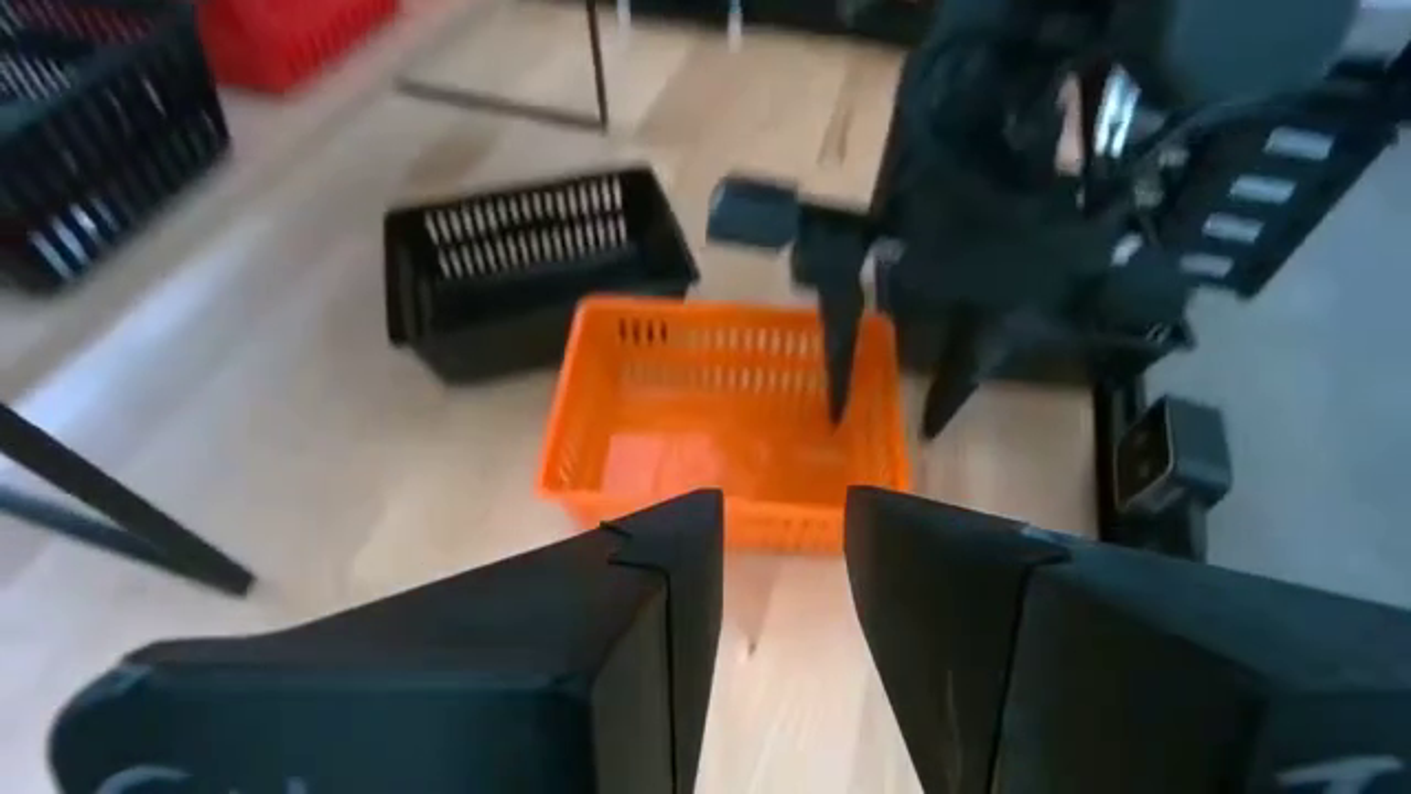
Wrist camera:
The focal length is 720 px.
1. Suppose the red basket at pixel [272, 40] moved straight down the image without any sideways drift. Would it end up in the left half of the frame?
Yes
2. Which vertical edge of the picture, right or left, is nearest to the red basket at pixel [272, 40]?
Left
